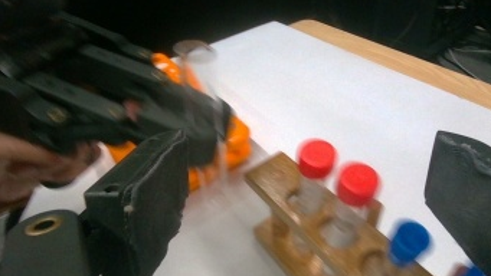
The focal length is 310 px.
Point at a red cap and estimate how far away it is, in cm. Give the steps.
Position in the image: (317, 151)
Edges: (316, 140), (316, 177)
Size in pixels = 177 - 140 = 37 px
Real size ≈ 2.1 cm
Distance = focal length × real size / size in pixels = 310 × 2.1 / 37 = 17.6 cm
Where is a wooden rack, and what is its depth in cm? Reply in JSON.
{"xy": [353, 262], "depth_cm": 16.7}
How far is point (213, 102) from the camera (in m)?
0.147
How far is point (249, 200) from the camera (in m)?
0.309
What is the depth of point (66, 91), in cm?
14.0
